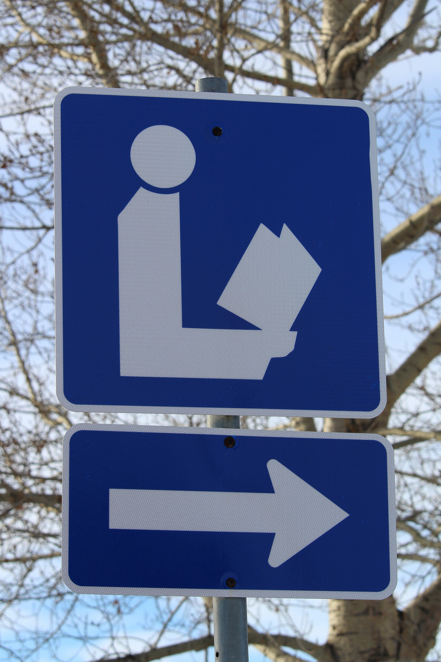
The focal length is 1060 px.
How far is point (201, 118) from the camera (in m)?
2.136
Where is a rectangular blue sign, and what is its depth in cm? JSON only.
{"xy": [229, 512], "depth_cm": 195.4}
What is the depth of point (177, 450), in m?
1.964
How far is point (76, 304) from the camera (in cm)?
202.5
